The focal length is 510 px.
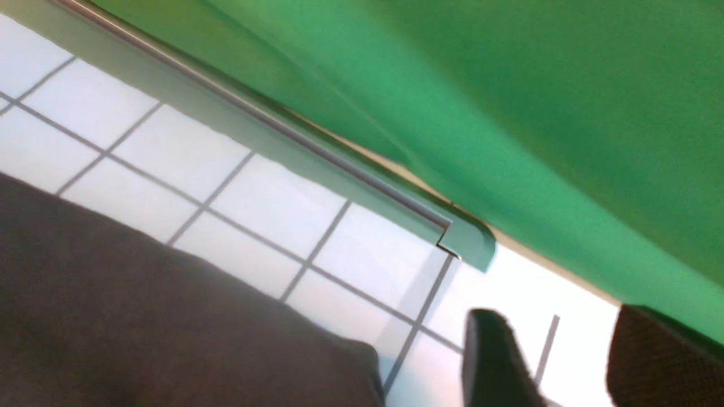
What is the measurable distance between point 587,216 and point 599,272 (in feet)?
0.077

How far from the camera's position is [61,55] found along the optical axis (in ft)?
0.745

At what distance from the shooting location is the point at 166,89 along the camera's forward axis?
22.4cm

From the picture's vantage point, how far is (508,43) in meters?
0.161

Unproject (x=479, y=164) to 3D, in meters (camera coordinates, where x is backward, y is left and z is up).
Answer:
(-0.195, -0.041, 0.019)

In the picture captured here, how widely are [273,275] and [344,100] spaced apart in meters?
0.075

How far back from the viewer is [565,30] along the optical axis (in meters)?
0.150

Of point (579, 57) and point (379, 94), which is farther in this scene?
point (379, 94)

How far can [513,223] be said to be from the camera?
0.202 meters

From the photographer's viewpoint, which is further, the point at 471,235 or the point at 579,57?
the point at 471,235

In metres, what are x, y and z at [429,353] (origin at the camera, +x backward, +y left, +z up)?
(-0.176, -0.019, -0.048)

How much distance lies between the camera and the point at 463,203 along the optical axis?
0.208 meters

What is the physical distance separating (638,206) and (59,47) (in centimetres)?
24.8

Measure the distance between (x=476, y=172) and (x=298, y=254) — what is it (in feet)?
0.245

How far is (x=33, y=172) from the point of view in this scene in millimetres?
195

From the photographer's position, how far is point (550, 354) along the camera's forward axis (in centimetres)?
18.1
